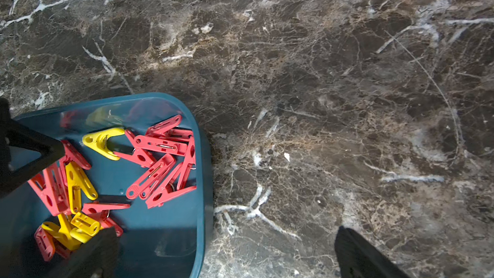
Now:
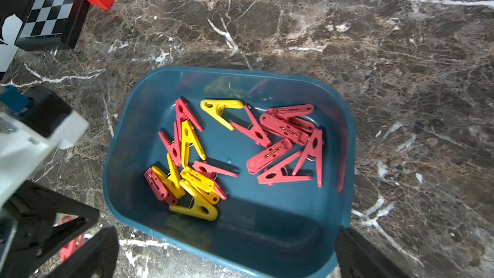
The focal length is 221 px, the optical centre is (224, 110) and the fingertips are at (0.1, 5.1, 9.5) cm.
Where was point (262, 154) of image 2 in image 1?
[142, 177]
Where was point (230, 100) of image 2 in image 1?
[110, 129]
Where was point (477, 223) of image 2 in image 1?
[335, 185]
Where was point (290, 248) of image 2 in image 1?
[183, 262]
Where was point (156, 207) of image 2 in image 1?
[49, 266]
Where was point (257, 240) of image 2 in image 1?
[156, 267]
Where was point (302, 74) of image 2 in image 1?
[178, 83]
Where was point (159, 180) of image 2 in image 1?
[49, 236]
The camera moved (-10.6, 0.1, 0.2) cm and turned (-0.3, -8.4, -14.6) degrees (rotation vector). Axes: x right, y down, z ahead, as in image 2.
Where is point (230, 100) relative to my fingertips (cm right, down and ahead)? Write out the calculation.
In image 1: (110, 129)
Lens distortion: small
With the camera's turn undone = (110, 129) rotated by (0.3, 8.4, 14.6) degrees = (147, 103)
Parallax in x = 147 - 230 = -83 px
Pixels from centre = 147 - 224 = -77 px
Depth = (focal length * move right - pixels from centre * move ahead) / parallax = (221 * (-10.6) - (-77) * 0.2) / (-83) = (-2342.6 - (-15.4)) / (-83) = -2327.2 / (-83) = 28.0 cm
Right of the camera = (x - centre x) * depth / focal length = (230 - 224) * 28.0 / 221 = 0.8 cm
Down from the camera = (y - centre y) * depth / focal length = (100 - 110) * 28.0 / 221 = -1.3 cm
Offset = (right, down, depth) - fingertips = (0.8, -1.3, 28.0) - (0.1, 5.1, 9.5) = (0.7, -6.4, 18.5) cm
Between the fingers? no
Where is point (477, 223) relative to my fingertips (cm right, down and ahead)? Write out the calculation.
In image 1: (335, 185)
Lens distortion: small
With the camera's turn undone = (335, 185) rotated by (0.3, 8.4, 14.6) degrees = (353, 222)
Parallax in x = 353 - 477 = -124 px
Pixels from centre = 353 - 224 = 129 px
Depth = (focal length * move right - pixels from centre * move ahead) / parallax = (221 * (-10.6) - 129 * 0.2) / (-124) = (-2342.6 - 25.8) / (-124) = -2368.4 / (-124) = 19.1 cm
Right of the camera: about 21.9 cm
Down from the camera: about 9.1 cm
Offset = (right, down, depth) - fingertips = (21.9, 9.1, 19.1) - (0.1, 5.1, 9.5) = (21.8, 4.0, 9.6) cm
Between the fingers? no
